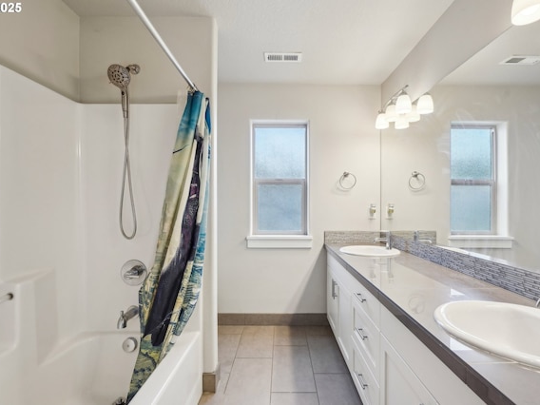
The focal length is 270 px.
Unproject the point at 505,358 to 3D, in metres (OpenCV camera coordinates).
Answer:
(0.63, 0.42, 0.69)

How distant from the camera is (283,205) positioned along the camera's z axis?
2.91m

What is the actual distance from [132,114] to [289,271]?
1943 millimetres

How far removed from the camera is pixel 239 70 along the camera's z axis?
8.29 feet

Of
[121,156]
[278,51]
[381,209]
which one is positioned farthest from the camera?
[381,209]

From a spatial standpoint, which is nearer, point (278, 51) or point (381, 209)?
point (278, 51)

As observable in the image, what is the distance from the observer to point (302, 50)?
219 cm

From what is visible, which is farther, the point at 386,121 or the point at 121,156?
the point at 386,121

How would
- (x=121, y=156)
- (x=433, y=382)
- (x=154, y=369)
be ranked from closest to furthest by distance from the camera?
(x=433, y=382), (x=154, y=369), (x=121, y=156)

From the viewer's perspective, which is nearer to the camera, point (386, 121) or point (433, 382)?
point (433, 382)

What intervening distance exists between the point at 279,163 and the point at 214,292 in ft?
5.13

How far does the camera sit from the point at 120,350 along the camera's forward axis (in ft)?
5.46

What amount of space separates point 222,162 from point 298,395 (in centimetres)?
207

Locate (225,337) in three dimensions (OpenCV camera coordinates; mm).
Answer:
(-411, 1268, 2560)

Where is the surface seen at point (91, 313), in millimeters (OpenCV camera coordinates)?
(-1141, 712, 1787)

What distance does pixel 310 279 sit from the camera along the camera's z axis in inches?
109

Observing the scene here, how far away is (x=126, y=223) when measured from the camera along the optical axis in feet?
5.91

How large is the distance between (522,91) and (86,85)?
2549 mm

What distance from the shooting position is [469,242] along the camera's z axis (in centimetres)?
154

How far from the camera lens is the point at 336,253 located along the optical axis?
2.26 m

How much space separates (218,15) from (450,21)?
1.51 meters

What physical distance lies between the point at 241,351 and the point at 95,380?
3.48 feet

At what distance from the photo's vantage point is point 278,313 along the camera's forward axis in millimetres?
2761
